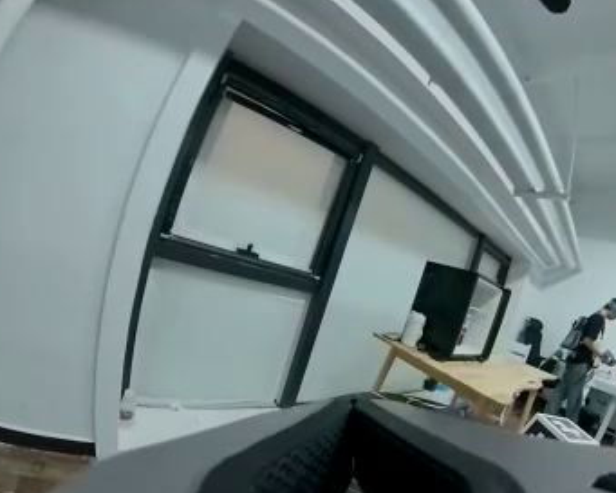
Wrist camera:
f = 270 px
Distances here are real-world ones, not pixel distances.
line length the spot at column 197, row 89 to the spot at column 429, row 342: 1.53 meters
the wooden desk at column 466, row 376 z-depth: 1.03 meters
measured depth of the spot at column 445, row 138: 1.51 meters
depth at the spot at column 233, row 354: 1.39 meters
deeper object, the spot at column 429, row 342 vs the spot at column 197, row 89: The spot at column 429, row 342
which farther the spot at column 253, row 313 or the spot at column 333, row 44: The spot at column 253, row 313
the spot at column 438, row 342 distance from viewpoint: 1.27 meters
